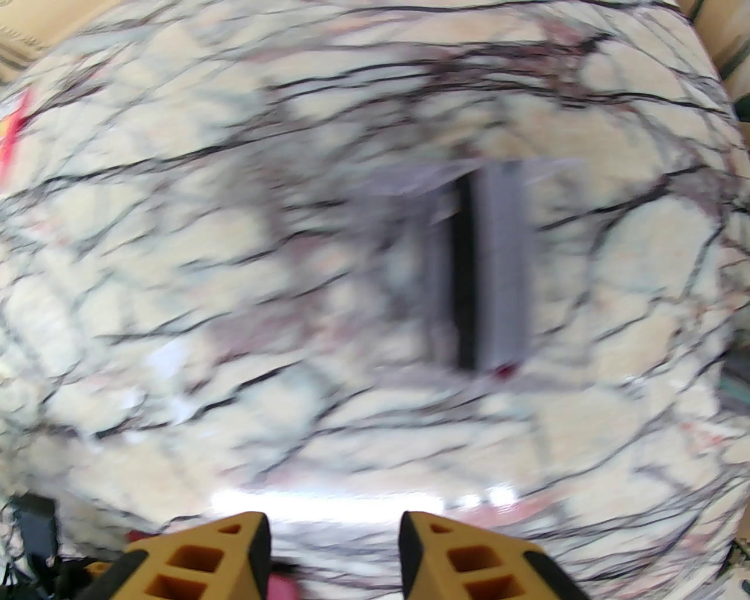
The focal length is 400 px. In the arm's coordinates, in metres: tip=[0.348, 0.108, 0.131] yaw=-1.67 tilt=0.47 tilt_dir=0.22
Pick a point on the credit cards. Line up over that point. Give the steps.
Credit cards: at (498, 263)
Going straight down, the gripper lands at: (380, 381)
Error right in the picture ≈ 0.051 m
Error up in the picture ≈ 0.062 m
Picture right, in the arm's axes = (cos(yaw), sin(yaw)) = (cos(-1.67), sin(-1.67)) = (-0.099, -0.995)
Picture up, in the arm's axes = (-sin(yaw), cos(yaw)) = (0.995, -0.099)
Move = error right × picture right + error up × picture up = 0.051 × (-0.099, -0.995) + 0.062 × (0.995, -0.099) = (0.057, -0.057) m
Target = tip + move = (0.348, 0.108) + (0.057, -0.057) = (0.405, 0.051) m
Distance to move = √(0.057² + (-0.057)²) = 0.081 m
Already lined up (within 0.02 m)? 0.081 ≥ 0.02, so no
